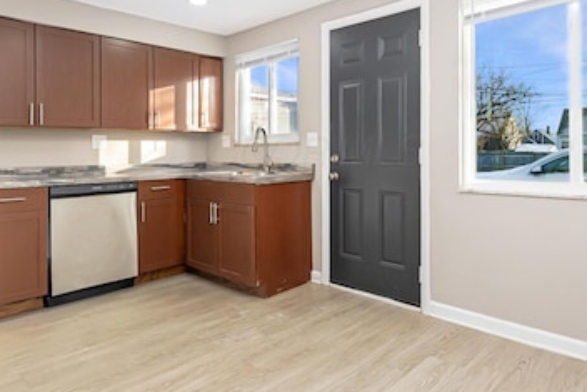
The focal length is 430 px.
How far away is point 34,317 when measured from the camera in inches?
124

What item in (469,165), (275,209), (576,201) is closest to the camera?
(576,201)

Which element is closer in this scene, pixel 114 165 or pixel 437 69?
pixel 437 69

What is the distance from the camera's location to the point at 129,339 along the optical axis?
9.08 ft

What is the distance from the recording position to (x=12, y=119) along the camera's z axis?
328cm

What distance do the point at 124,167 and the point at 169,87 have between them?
35.2 inches

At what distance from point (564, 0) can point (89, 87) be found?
357 cm

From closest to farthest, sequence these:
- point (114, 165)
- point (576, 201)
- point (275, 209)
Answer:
1. point (576, 201)
2. point (275, 209)
3. point (114, 165)

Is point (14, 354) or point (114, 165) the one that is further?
point (114, 165)

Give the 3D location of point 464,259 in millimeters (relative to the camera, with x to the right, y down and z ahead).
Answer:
(1130, 401, 2798)

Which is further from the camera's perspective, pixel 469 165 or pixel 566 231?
pixel 469 165

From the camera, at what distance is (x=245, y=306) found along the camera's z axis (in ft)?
10.7

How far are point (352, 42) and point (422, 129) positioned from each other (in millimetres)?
970

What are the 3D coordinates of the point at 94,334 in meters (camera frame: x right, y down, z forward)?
(-1.23, 0.84, 2.85)

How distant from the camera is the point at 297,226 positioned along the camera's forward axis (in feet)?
12.0

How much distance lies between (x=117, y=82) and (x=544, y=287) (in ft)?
12.0

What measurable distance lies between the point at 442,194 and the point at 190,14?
275 cm

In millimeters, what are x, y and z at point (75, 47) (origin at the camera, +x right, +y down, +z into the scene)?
(-1811, -1261, 3561)

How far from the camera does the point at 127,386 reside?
2248 millimetres

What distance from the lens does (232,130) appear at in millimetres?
4536

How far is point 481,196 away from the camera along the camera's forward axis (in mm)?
2680

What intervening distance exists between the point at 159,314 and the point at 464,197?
225cm

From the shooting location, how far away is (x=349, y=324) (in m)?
2.91
